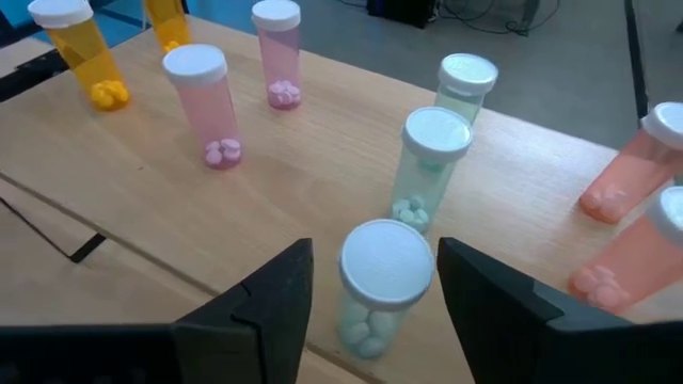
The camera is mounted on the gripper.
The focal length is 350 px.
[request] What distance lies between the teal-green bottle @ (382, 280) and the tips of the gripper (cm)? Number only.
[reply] 2.0
